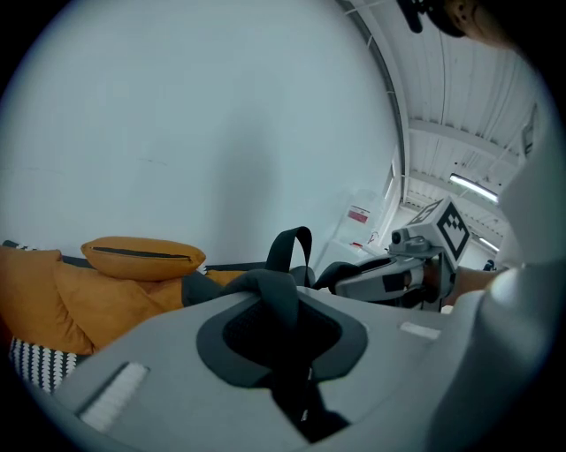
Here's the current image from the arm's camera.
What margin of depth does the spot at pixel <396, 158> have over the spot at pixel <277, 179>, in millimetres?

1553mm

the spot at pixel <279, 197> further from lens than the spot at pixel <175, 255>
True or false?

true

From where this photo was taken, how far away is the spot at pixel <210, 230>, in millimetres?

496mm

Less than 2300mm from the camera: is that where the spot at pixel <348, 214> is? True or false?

true

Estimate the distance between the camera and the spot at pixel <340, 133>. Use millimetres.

740mm

